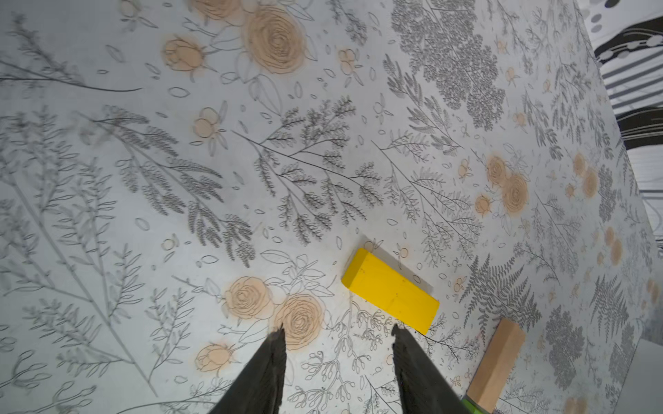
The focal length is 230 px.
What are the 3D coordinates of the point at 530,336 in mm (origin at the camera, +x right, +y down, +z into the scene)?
(244, 149, 289)

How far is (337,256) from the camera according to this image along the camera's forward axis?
178 millimetres

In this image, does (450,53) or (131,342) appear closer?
(131,342)

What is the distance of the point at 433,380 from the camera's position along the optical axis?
0.07 m

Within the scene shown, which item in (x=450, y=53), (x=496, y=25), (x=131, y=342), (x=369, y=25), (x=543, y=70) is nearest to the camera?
(x=131, y=342)

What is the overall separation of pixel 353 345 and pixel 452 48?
0.26 metres

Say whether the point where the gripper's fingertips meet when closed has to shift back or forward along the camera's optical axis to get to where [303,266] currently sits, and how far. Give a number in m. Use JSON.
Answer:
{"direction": "forward", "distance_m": 0.073}

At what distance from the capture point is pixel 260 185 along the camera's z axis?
153mm

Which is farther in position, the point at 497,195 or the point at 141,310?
the point at 497,195

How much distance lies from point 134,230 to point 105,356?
0.216 feet

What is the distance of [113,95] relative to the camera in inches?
4.76

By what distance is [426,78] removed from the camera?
201 mm

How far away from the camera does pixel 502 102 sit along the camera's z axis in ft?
0.80

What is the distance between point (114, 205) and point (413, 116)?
21.1 centimetres

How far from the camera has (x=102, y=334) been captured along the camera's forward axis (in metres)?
0.12

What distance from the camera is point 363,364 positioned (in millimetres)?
193

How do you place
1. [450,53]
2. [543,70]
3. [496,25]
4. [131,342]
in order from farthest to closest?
[543,70] → [496,25] → [450,53] → [131,342]

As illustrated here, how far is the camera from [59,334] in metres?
0.12

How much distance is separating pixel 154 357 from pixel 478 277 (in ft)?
0.91

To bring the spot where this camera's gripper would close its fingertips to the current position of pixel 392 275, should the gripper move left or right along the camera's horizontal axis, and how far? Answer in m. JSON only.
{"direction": "right", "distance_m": 0.045}

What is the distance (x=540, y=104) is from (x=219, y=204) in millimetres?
352

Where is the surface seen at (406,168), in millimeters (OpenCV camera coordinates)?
(61, -31, 199)

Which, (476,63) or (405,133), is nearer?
(405,133)

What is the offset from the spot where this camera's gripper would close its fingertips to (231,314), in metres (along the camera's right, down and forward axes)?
(-0.067, 0.014, 0.055)

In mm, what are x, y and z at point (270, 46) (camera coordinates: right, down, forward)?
(-41, -97, 150)

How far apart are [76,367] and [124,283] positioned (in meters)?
0.04

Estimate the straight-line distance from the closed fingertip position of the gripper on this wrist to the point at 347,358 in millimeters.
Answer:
112
